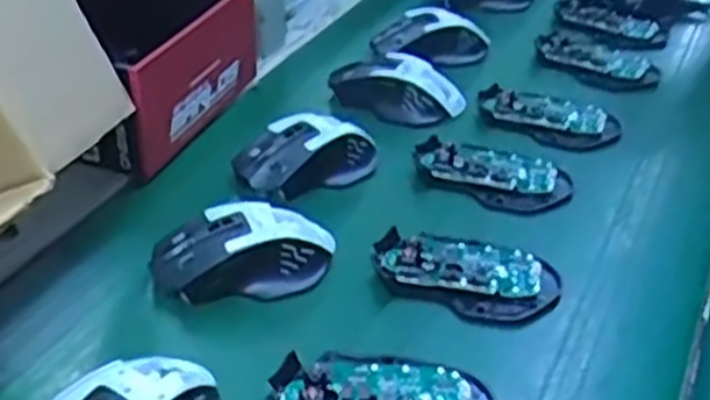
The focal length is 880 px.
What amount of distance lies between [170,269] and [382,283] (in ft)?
0.432

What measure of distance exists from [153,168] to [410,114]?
0.694ft

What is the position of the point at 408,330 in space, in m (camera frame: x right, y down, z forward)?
(0.031, 0.077, 0.518)

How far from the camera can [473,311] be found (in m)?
0.535

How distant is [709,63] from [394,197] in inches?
15.17

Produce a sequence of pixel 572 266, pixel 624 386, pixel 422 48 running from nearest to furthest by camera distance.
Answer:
pixel 624 386 → pixel 572 266 → pixel 422 48

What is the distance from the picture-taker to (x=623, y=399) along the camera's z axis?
484 millimetres

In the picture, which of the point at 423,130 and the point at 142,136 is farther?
the point at 423,130

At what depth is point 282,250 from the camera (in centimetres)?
54.3

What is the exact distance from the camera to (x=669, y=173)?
0.671 m

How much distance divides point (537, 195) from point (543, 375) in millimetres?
172

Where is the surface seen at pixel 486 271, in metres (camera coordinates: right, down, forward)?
(0.082, 0.045, 0.552)

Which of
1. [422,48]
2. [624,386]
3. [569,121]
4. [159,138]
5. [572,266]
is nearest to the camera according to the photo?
[624,386]

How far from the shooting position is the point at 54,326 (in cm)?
54.3

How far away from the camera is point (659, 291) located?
0.558 metres

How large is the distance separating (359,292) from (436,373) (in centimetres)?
8.9

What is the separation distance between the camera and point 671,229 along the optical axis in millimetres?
622

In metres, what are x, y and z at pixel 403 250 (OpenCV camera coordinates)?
(0.031, 0.032, 0.557)

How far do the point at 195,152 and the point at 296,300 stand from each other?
7.23 inches

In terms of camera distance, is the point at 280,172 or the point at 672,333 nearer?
the point at 672,333

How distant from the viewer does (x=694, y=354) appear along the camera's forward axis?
522mm

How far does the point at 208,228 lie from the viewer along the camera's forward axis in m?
0.548

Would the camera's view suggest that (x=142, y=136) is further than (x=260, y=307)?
Yes
